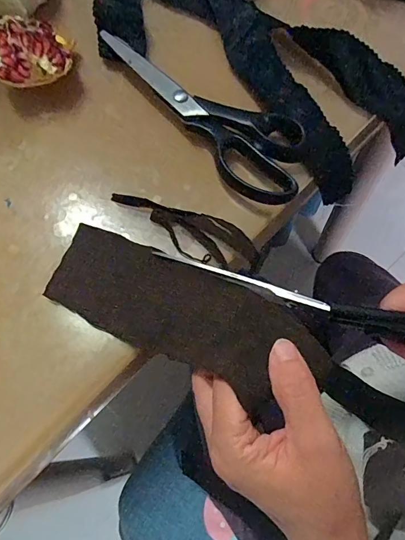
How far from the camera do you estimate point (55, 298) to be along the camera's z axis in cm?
28.0

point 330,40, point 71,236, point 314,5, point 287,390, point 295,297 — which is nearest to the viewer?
point 287,390

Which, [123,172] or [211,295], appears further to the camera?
[123,172]

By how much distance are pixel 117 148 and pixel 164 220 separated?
77mm

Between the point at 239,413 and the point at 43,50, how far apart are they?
302 mm

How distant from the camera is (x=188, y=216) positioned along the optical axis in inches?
11.71

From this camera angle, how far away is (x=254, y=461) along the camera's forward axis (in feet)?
0.617

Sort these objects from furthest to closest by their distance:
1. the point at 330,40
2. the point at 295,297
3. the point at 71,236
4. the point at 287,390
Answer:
the point at 330,40, the point at 71,236, the point at 295,297, the point at 287,390

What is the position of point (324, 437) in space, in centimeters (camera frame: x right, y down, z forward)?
(5.8, 8.0, 18.2)

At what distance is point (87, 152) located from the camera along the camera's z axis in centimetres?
32.5

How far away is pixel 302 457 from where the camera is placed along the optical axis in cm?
18.1

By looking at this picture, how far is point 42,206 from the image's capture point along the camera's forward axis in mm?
309

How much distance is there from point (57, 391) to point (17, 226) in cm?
12.5

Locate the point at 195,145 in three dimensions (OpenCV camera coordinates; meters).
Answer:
(-0.005, -0.099, 0.333)

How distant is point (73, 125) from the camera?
337 millimetres

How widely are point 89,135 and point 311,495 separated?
29.8 centimetres

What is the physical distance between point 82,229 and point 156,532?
42.7 centimetres

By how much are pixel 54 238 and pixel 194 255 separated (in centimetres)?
10.2

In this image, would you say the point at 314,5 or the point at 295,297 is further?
the point at 314,5

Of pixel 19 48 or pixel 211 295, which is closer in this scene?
pixel 211 295

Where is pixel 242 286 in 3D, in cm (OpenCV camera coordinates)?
(2.6, 1.2, 25.7)

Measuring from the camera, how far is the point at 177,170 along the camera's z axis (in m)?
0.321

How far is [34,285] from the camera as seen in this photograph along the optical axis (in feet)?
0.933
